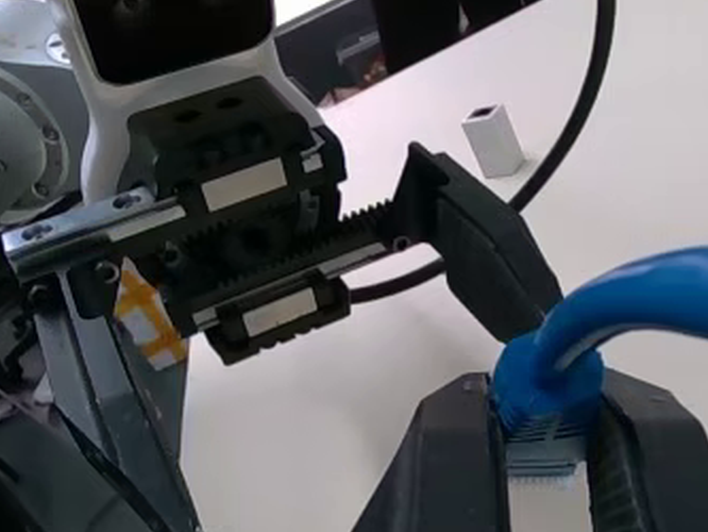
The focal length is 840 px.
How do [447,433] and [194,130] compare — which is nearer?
[447,433]

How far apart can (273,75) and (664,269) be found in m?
0.148

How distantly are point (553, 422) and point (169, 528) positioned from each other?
120mm

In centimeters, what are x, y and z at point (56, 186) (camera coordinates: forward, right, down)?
(28.1, -9.5, -2.5)

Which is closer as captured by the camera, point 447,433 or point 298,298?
point 447,433

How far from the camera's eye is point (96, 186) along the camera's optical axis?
19.9 cm

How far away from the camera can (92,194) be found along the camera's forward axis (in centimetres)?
20.1

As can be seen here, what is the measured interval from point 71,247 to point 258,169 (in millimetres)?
42

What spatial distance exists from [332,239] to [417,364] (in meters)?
0.132

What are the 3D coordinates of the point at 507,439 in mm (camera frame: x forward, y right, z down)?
(85, 16, 18)

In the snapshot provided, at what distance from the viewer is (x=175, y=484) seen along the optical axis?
0.187m

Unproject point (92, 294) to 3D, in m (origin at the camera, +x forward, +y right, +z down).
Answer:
(0.187, -0.056, 0.007)

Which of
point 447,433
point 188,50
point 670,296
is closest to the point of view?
point 670,296

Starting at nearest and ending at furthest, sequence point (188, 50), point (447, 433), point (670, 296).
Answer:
point (670, 296), point (447, 433), point (188, 50)

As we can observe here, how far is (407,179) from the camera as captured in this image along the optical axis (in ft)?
0.687

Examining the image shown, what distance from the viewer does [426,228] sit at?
20.7cm

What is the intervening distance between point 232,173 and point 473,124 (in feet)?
0.889

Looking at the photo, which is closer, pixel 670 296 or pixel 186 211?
pixel 670 296

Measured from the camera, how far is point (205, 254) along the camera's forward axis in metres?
0.198

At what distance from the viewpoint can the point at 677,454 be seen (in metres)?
0.071

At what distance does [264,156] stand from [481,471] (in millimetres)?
127

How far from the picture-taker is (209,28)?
175mm

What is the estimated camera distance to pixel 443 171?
0.642ft
